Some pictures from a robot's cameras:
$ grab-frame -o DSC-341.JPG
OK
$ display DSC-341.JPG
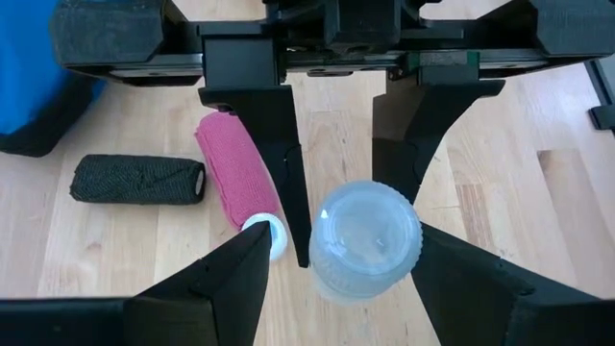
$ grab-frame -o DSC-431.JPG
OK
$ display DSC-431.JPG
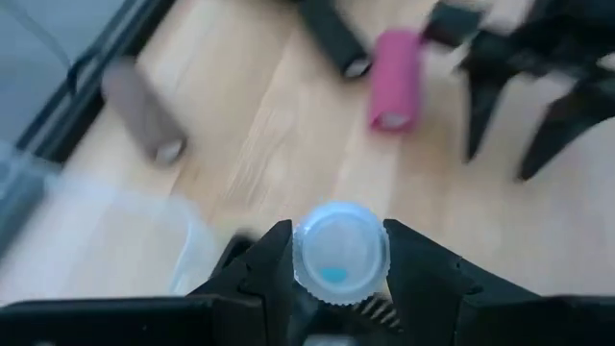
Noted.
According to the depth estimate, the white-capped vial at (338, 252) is 0.096 meters from the camera.
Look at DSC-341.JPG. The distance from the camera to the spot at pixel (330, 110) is 0.315 meters.
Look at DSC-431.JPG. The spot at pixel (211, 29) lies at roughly 0.353 meters from the camera.
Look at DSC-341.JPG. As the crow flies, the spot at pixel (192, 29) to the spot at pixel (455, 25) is 0.088 meters.
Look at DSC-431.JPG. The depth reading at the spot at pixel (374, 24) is 0.342 meters.
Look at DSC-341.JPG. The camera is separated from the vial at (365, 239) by 0.083 meters.
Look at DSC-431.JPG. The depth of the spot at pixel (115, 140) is 0.299 meters.
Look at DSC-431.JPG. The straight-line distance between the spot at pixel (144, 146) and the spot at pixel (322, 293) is 0.227 meters.
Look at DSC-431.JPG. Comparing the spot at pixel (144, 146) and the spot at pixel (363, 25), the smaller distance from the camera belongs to the spot at pixel (144, 146).
